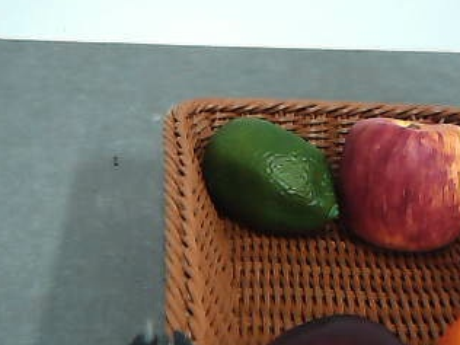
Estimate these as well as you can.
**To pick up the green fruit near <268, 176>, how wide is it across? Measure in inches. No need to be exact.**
Approximately 2 in.

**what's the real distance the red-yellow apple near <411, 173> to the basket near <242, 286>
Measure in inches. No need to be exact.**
Approximately 4 in.

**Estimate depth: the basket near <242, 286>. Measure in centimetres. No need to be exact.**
Approximately 34 cm.

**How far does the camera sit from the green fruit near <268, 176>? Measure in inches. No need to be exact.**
Approximately 14 in.

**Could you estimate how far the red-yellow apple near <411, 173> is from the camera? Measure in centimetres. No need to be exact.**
Approximately 33 cm.

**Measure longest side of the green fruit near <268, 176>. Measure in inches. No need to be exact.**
Approximately 3 in.

